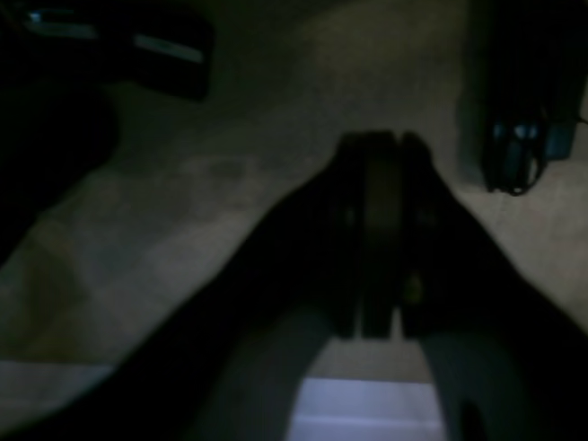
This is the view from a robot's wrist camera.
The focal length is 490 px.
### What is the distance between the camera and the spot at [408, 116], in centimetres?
roughly 72.4cm

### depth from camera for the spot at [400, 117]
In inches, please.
roughly 28.6in

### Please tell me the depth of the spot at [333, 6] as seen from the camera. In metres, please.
roughly 0.641m

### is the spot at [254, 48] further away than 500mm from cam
yep

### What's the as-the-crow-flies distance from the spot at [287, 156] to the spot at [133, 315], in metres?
roughly 0.573m

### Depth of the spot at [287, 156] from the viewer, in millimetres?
roughly 811mm

